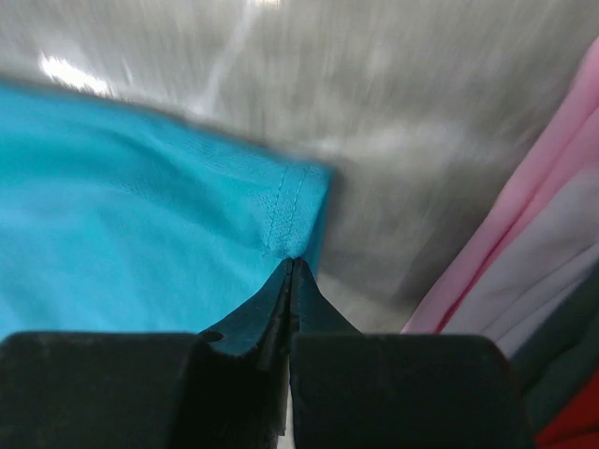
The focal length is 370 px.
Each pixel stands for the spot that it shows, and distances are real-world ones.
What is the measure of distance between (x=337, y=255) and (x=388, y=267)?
22 millimetres

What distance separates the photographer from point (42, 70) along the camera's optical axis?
137 mm

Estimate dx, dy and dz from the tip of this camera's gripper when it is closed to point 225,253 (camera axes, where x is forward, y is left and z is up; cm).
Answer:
(1.2, 3.0, 0.5)

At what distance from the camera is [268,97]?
0.132m

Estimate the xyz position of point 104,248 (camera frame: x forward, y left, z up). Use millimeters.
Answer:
(169, 94, -12)

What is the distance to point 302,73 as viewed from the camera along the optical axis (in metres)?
0.126

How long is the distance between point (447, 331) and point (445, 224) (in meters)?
0.041

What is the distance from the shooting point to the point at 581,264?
111 mm

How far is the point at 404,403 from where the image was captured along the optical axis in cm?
3.0

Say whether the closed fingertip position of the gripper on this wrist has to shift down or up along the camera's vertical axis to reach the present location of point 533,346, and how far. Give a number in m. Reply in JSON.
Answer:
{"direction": "down", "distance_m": 0.022}

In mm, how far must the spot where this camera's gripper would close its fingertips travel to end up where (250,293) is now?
30

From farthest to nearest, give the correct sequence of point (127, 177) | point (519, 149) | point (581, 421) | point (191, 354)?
point (127, 177) → point (519, 149) → point (581, 421) → point (191, 354)

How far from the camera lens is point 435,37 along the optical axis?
0.116 metres

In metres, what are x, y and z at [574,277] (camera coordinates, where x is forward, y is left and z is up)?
(0.113, -0.083, -0.017)

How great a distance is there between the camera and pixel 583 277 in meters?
0.111

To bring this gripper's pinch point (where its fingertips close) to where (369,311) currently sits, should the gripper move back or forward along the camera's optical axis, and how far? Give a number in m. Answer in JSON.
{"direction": "forward", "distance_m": 0.019}

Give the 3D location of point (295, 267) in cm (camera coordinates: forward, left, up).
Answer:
(13.4, 0.4, -1.7)

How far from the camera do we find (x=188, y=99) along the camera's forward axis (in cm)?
13.5

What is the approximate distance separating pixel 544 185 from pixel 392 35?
0.222ft

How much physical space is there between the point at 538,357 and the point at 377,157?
85 mm

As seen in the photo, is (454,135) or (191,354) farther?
(454,135)

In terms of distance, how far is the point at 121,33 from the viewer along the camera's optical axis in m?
0.128

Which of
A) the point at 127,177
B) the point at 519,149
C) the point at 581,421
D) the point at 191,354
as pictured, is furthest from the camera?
the point at 127,177

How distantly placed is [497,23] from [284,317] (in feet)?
0.360

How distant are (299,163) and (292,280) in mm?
45

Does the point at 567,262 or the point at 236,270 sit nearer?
the point at 567,262

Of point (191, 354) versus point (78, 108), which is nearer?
point (191, 354)
